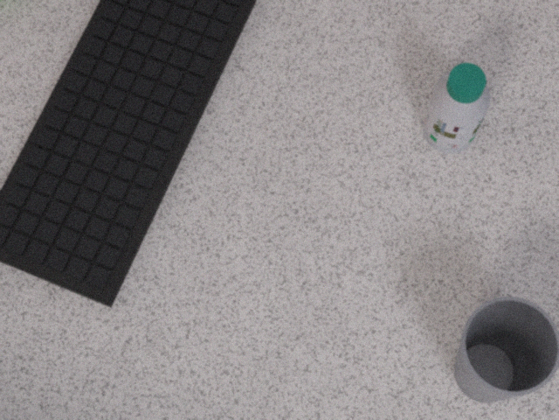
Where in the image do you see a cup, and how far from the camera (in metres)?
(507,350), 0.885 metres

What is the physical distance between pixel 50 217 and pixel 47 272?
0.156 feet

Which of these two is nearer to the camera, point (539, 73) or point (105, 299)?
point (105, 299)

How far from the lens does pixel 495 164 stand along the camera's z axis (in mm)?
948

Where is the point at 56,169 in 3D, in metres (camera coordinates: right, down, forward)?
(-0.192, -0.035, 0.931)

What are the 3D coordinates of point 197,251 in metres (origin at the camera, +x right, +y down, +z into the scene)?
(-0.070, 0.035, 0.925)

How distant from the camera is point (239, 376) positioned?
2.923 ft

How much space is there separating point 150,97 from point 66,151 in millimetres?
88

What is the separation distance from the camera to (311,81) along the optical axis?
0.97m

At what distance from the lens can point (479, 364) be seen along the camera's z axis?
0.89 m

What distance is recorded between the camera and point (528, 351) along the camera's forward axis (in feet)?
2.77

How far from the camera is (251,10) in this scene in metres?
0.99

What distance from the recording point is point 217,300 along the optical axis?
911 millimetres

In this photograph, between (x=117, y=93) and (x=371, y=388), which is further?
(x=117, y=93)

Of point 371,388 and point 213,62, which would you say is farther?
point 213,62

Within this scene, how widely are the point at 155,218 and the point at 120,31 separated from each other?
175 mm

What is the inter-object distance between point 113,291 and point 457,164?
316 millimetres

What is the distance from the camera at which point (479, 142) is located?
95.5 centimetres
